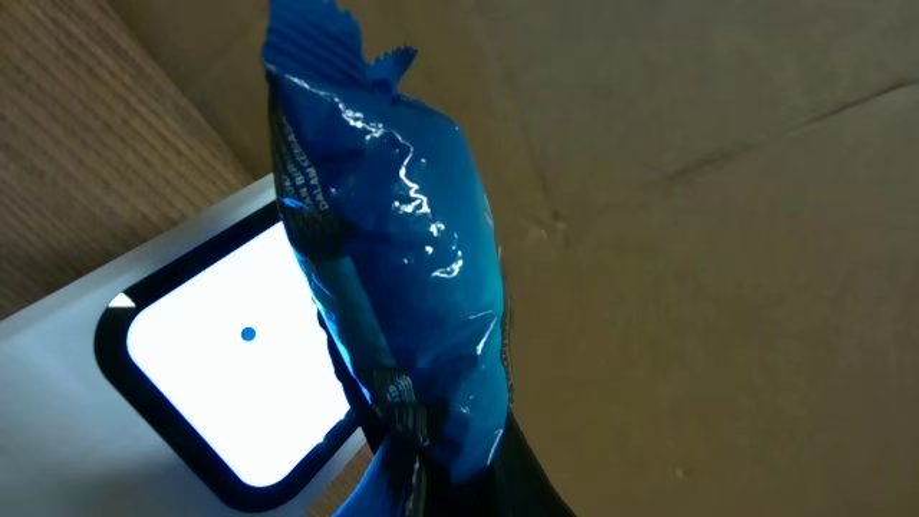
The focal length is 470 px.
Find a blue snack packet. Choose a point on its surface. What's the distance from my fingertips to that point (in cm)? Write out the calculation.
Where the fingertips would meet: at (454, 427), depth ≈ 9.5 cm
Blue snack packet: at (384, 208), depth ≈ 6.5 cm
Forward = object depth − fingertip depth = 6.5 − 9.5 = -3.0 cm
Right of the fingertips ≈ -1.0 cm
Down from the fingertips ≈ -4.1 cm
Total distance = √(forward² + right² + down²) = √((-3.0)² + (-1.0)² + (-4.1)²) = 5.2 cm
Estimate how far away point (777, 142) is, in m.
0.18
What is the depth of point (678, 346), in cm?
24.8
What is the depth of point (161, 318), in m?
0.12
